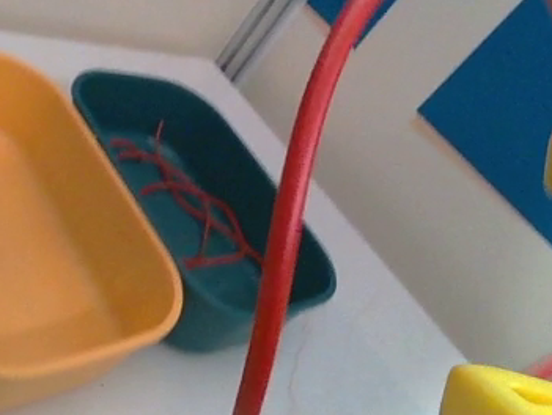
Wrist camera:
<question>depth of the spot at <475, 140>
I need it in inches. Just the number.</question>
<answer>28</answer>
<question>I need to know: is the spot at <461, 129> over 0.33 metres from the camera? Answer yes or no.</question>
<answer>yes</answer>
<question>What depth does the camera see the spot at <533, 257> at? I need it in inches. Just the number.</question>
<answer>27</answer>
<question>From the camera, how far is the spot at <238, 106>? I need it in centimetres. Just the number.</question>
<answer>77</answer>
